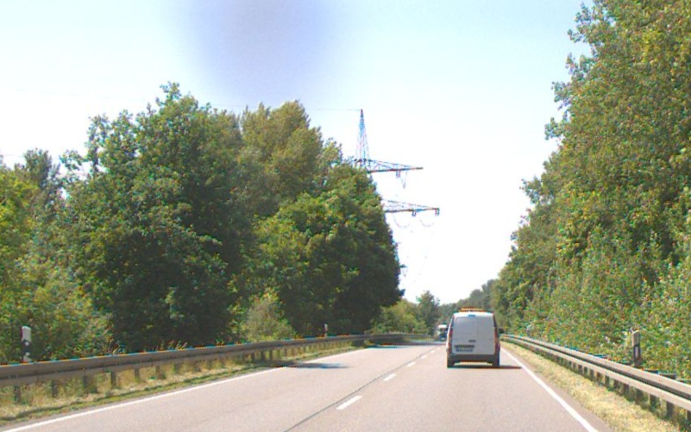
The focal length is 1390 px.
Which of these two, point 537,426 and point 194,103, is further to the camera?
point 194,103

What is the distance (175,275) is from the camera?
4666 cm

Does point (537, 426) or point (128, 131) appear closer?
point (537, 426)

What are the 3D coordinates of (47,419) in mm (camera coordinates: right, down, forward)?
(-4357, 2855, 20975)

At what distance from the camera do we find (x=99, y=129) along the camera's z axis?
162ft

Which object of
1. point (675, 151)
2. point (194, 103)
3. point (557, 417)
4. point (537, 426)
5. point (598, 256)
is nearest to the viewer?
point (537, 426)

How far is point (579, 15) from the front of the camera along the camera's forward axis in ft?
134

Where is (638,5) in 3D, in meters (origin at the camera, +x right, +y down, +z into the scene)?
(4.51, -3.09, 21.30)

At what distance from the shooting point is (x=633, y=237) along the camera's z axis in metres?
54.2

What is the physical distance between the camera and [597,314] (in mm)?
47386

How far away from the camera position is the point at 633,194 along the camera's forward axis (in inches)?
1916

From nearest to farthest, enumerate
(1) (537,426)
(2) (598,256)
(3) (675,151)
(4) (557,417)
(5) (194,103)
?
(1) (537,426), (4) (557,417), (3) (675,151), (5) (194,103), (2) (598,256)

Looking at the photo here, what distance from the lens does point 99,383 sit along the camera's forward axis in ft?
89.8

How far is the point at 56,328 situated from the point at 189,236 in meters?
11.0

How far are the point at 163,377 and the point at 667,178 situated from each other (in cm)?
1731

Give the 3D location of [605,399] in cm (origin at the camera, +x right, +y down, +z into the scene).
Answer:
(467, 316, 2475)

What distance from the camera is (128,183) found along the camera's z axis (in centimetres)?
4729

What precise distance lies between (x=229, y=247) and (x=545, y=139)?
39.5ft

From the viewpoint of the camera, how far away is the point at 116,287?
156ft

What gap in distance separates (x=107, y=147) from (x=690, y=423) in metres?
32.3

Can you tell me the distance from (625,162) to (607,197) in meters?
6.38

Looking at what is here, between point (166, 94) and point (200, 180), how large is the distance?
3.68m

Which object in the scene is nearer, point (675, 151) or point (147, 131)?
point (675, 151)
